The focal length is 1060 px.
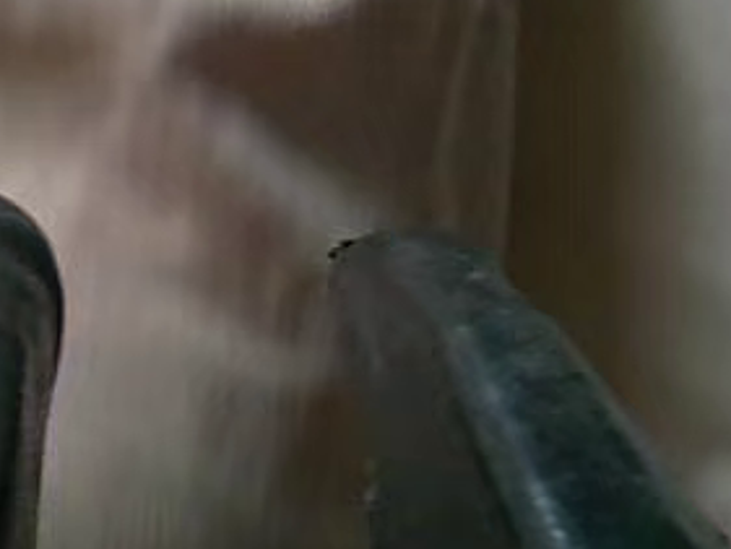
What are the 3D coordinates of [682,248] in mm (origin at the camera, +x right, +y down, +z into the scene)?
(74, -6, 262)

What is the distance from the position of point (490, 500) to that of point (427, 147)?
0.11 meters

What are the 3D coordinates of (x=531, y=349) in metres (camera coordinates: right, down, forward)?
(0.011, 0.005, 0.075)

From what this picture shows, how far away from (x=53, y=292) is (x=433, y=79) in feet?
0.31

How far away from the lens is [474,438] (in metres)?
0.07

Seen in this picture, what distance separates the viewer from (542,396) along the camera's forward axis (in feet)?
0.23

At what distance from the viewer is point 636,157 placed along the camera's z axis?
10.37 inches

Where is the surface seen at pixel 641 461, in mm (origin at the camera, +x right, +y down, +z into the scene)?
(16, 11, 68)

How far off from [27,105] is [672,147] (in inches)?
6.85

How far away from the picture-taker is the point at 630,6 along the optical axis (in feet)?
0.88

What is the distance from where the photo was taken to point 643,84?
26.5cm

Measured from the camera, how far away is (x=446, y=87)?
0.567ft

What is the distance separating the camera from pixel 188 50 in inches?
5.62

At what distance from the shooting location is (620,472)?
0.07 meters

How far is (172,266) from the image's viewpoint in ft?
0.48
